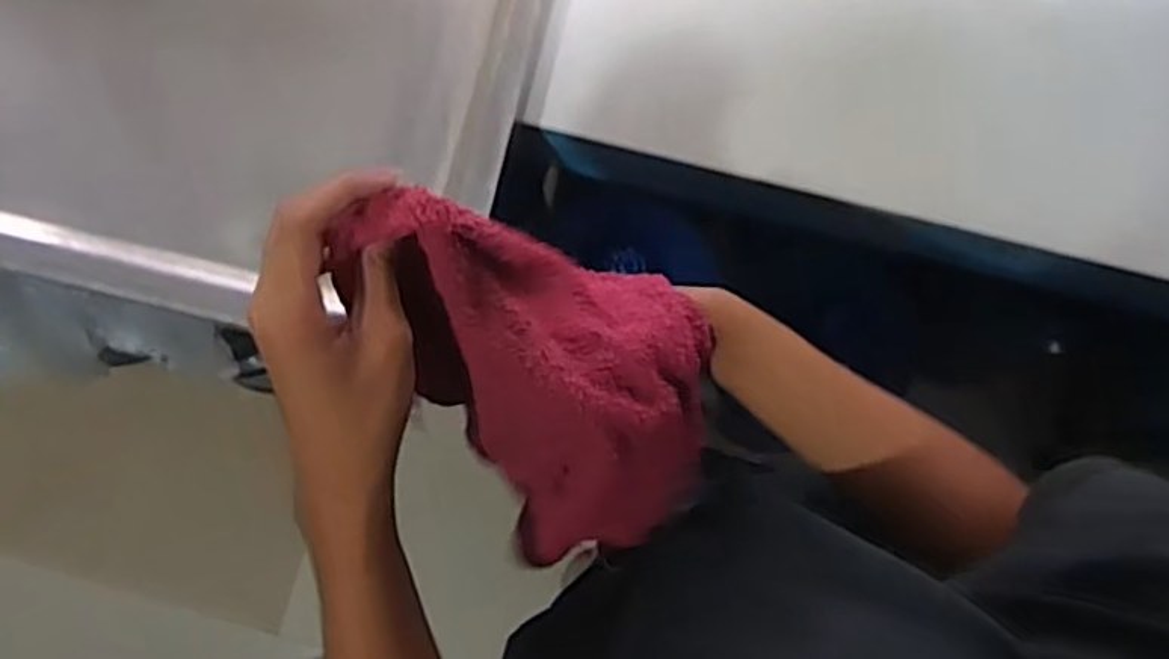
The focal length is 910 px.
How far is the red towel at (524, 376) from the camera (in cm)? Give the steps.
Endpoints: (394, 187), (642, 541)
Real size ≈ 22.5 cm
Size in the image = √((642 - 394)² + (541 - 187)²) = 432 px
Depth = focal length × real size / size in the image = 910 × 22.5 / 432 = 47.4 cm
